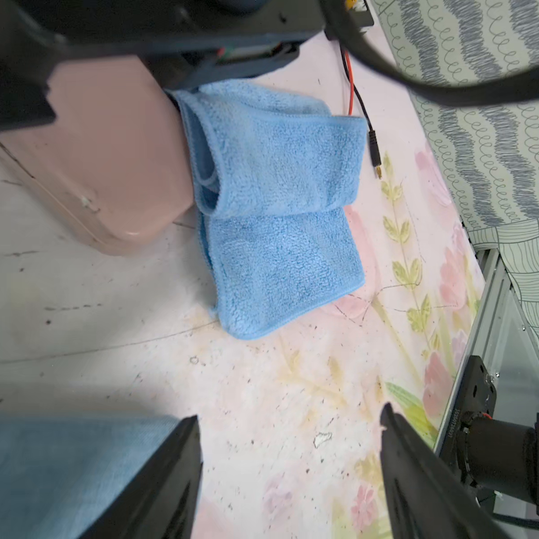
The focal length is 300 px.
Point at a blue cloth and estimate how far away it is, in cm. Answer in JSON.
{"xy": [276, 154], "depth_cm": 18.1}
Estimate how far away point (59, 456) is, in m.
0.103
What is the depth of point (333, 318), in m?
0.243
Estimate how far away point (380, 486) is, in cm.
25.2
